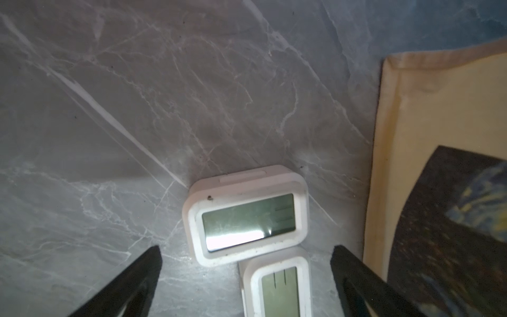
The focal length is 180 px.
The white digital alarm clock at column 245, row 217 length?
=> 8.7 cm
